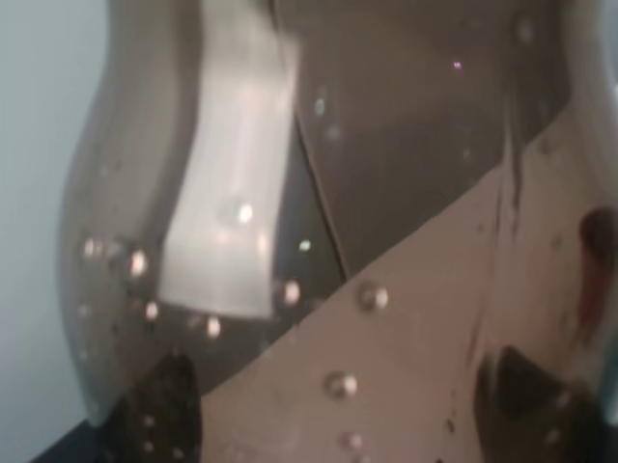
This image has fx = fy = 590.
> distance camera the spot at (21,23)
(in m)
0.450 m
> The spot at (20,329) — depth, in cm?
47.1 cm
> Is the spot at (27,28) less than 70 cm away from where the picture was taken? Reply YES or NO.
YES
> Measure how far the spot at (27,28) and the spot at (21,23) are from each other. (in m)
0.006 m
